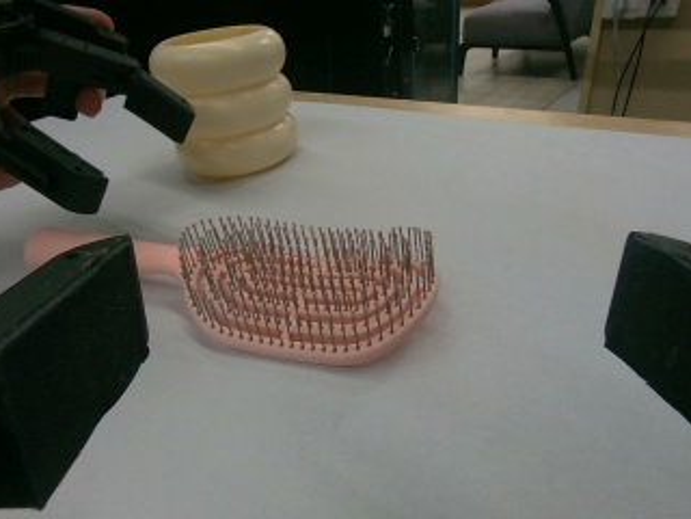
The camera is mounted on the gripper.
what depth is point <538, 59> at
[1] 2.0 m
[2] 3.7 m
[2]
Is it point <493, 33> or point <206, 122> that's closer to the camera?
[1] point <493, 33>
[2] point <206, 122>
[2]
Which of these is closer to the viewer: point <515, 63> or point <407, 310>?
[1] point <407, 310>
[2] point <515, 63>
[1]
Does the gap between the lens and point <519, 42> exceed 6.8 m?
[1] No
[2] Yes
[1]
